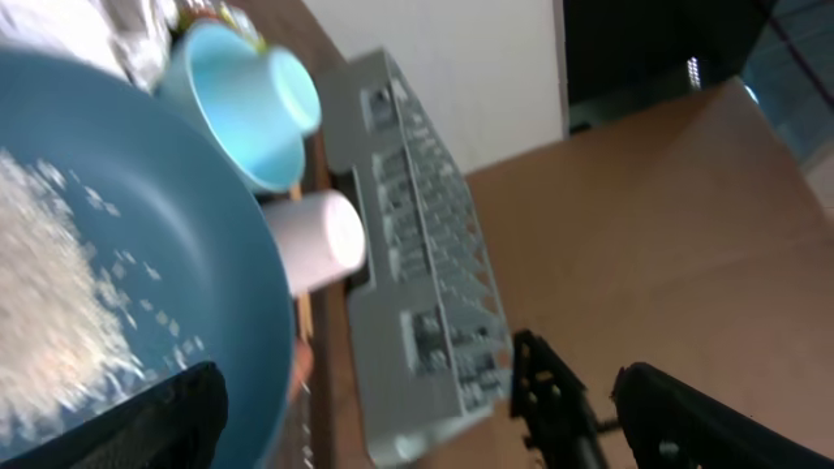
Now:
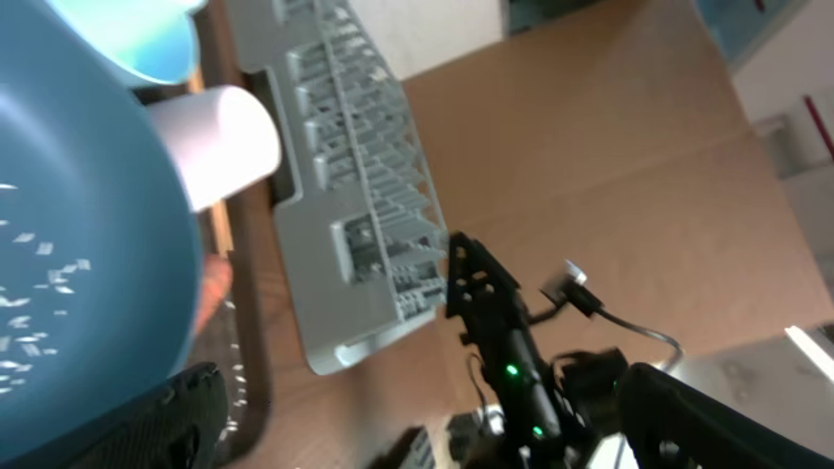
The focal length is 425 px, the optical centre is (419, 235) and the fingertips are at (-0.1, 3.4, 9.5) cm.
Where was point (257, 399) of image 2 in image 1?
out of view
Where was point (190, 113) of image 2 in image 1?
[299, 218]
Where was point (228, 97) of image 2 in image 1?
[331, 203]
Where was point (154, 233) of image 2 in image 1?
[258, 318]
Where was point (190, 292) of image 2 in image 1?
[286, 362]
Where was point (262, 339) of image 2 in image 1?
[331, 424]
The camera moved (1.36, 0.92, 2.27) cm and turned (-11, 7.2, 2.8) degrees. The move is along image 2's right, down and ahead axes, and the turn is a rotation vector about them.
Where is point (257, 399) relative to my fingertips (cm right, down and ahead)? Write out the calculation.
Match in image 1: out of view, so can't triangulate
Estimated depth ≈ 30.2 cm
Right of the camera ≈ -11.7 cm
Down from the camera ≈ 11.8 cm
From the fingertips = (right, down, depth) − fingertips = (-11.7, 11.8, 30.2) − (-0.1, 3.4, 9.5) = (-11.6, 8.4, 20.7) cm
If I closed now, would that point be between the fingertips? no
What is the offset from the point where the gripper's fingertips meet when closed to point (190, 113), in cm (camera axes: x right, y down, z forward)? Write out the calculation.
Match in image 1: (299, 218)
Lens distortion: small
With the camera's turn undone = (299, 218) rotated by (11, -7.2, -2.8) degrees = (232, 140)
Shift in x = 232 − 190 = 42 px
Pixels from centre = 232 − 419 = -187 px
Depth = (focal length × move right − pixels from centre × move ahead) / shift = (425 × 1.36 − (-187) × 2.27) / 42 = (578 − (-424.49)) / 42 = 1002.49 / 42 = 23.9 cm
Right of the camera ≈ -13.1 cm
Down from the camera ≈ -6.9 cm
From the fingertips = (right, down, depth) − fingertips = (-13.1, -6.9, 23.9) − (-0.1, 3.4, 9.5) = (-13.0, -10.3, 14.4) cm
If I closed now, would that point be between the fingertips? no
